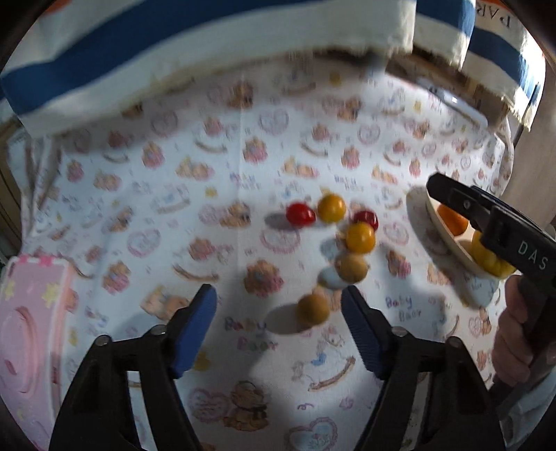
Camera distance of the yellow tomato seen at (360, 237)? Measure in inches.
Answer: Estimated at 7 inches.
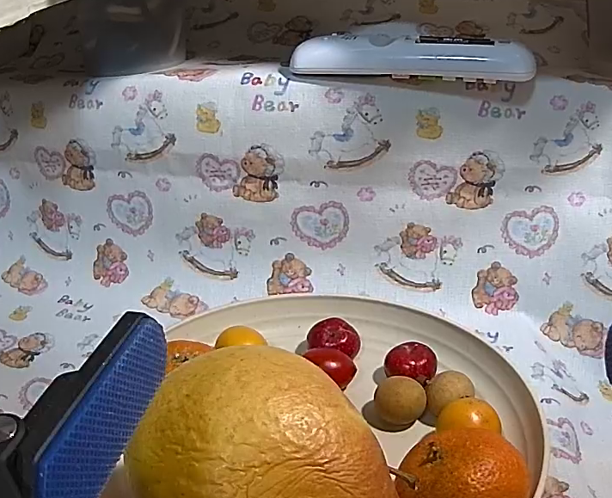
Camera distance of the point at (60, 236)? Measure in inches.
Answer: Estimated at 14 inches.
